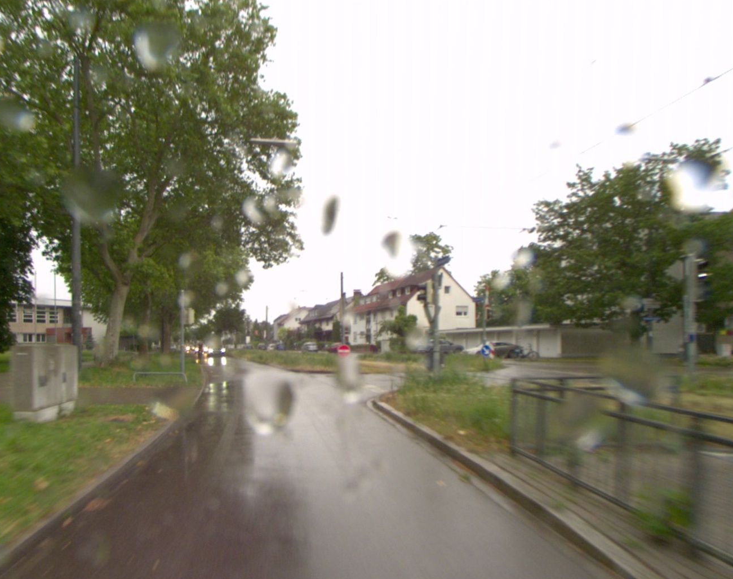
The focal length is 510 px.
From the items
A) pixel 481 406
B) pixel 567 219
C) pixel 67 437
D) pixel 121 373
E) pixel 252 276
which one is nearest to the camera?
pixel 67 437

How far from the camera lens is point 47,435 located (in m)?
7.14

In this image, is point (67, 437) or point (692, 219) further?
point (692, 219)

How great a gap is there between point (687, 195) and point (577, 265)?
6.21 metres

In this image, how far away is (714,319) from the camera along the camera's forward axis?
3680 centimetres

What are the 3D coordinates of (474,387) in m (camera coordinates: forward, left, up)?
(12.75, -2.43, -2.41)

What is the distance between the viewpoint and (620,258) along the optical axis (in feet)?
113

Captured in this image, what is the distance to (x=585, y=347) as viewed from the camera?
135 ft

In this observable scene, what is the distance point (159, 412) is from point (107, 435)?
10.8 ft

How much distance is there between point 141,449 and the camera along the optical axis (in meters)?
7.05

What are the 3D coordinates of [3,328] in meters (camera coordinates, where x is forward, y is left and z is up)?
(24.19, 19.26, -1.97)

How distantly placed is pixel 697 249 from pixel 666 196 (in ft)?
12.0

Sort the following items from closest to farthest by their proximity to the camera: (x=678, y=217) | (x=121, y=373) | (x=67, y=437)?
(x=67, y=437)
(x=121, y=373)
(x=678, y=217)

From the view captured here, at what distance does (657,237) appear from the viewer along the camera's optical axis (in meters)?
34.3

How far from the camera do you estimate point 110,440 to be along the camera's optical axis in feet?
24.4

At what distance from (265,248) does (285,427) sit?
51.0 feet

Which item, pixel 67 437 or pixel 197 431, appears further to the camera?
pixel 197 431

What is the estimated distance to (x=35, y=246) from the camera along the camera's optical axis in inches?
885

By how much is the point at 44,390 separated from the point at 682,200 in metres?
35.9

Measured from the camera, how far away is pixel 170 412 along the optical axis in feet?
36.5

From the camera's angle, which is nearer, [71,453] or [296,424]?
[71,453]

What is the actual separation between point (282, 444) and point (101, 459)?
283cm

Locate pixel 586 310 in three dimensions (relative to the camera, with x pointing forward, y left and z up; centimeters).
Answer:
(3329, -1256, -150)
